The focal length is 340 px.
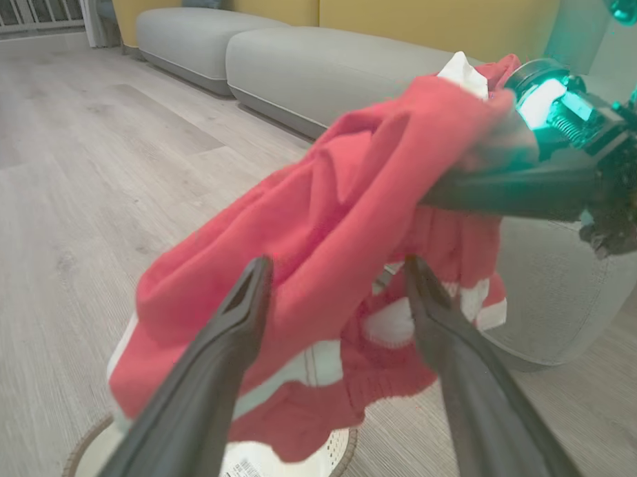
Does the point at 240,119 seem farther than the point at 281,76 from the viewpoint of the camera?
Yes

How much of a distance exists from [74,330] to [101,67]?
2.63 meters

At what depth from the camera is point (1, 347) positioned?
26.88 inches

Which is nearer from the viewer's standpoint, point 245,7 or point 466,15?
point 466,15

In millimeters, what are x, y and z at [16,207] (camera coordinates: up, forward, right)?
(95, 1069, -922)

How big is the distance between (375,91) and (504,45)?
65.3cm

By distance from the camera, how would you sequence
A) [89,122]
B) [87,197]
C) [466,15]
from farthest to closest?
[89,122], [466,15], [87,197]

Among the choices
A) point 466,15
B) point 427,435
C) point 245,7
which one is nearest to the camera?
point 427,435

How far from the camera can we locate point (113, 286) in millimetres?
812

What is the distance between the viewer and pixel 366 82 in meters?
1.09

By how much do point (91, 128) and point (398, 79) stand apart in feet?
4.63

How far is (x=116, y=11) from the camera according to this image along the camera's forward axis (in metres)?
2.61

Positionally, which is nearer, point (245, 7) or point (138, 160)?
point (138, 160)

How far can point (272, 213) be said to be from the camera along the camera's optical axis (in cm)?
12.4

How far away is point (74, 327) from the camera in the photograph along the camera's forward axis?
71.9cm

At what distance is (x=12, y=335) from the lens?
27.71 inches

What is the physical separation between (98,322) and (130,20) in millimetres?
2834

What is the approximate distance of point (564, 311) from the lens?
0.45m

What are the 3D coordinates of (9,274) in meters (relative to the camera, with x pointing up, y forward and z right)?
(-0.086, 0.840, -0.736)

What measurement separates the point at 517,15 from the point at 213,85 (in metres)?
1.55

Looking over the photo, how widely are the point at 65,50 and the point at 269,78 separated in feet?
9.38

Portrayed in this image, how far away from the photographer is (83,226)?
3.255 ft

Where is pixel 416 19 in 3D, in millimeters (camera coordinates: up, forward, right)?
(1019, 1477, 448)
